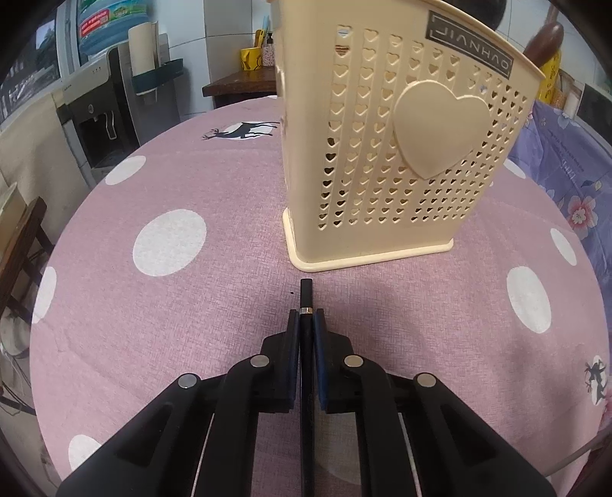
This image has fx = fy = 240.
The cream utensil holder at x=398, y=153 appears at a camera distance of 8.8 cm.
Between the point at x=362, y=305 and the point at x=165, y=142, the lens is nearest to the point at x=362, y=305.
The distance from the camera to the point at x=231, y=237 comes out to 16.6 cm.
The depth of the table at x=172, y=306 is 13.1 cm.
